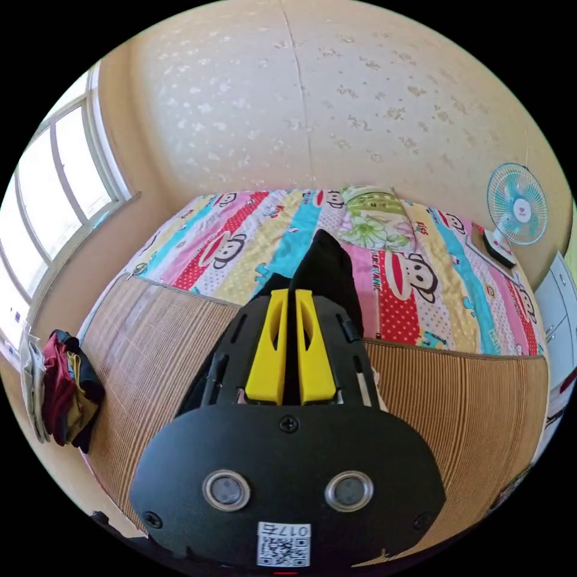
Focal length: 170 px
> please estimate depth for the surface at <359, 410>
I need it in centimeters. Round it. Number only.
5
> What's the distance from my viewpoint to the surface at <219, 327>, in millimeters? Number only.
438
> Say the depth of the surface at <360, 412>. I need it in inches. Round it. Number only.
2
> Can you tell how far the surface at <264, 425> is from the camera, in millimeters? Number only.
44
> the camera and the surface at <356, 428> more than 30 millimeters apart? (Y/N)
Y.
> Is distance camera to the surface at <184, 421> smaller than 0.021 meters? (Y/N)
N.
